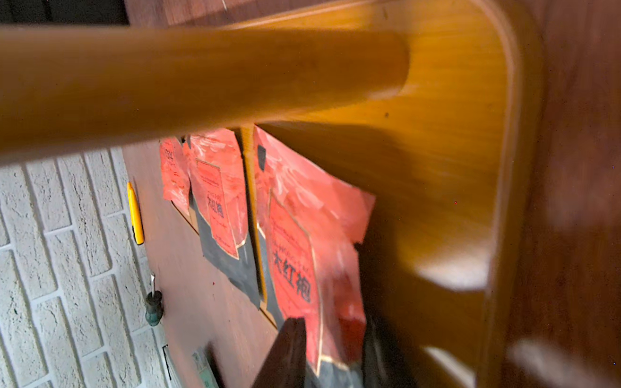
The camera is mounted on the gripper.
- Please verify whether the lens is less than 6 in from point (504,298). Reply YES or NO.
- YES
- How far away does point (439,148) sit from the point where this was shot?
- Approximately 66 mm.
